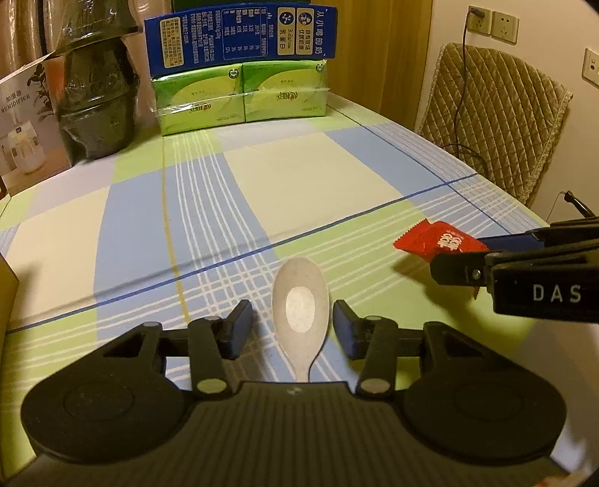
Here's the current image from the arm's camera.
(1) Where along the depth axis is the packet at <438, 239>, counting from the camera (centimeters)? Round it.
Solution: About 15 centimeters
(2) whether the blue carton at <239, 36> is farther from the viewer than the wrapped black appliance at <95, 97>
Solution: Yes
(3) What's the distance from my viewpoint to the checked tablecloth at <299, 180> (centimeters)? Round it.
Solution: About 28 centimeters
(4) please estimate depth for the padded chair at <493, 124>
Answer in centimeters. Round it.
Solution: About 56 centimeters
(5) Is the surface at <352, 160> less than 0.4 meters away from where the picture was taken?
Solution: Yes
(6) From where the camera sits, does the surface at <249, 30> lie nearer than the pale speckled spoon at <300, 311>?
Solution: No
